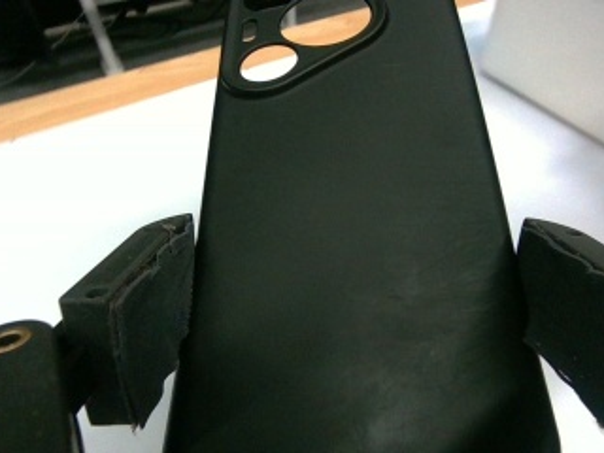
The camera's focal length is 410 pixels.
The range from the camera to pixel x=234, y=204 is 9 cm.
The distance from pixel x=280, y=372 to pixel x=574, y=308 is 5 cm.
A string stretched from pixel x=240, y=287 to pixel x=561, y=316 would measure 6 cm.
